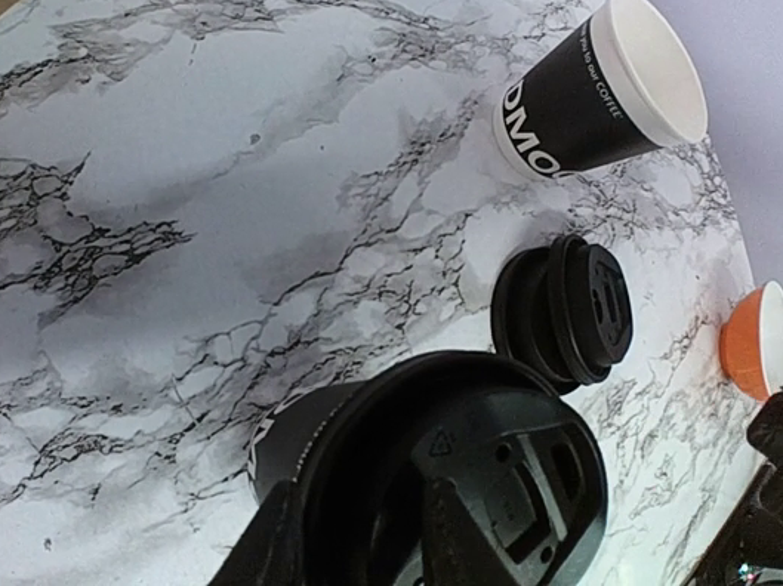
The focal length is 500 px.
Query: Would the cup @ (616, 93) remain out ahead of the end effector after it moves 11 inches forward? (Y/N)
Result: N.
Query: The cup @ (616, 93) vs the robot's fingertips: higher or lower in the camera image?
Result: Higher.
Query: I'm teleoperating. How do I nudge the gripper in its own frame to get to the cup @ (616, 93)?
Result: Right 12 centimeters, up 6 centimeters, forward 16 centimeters.
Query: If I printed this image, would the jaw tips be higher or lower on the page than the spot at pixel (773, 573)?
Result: Higher.
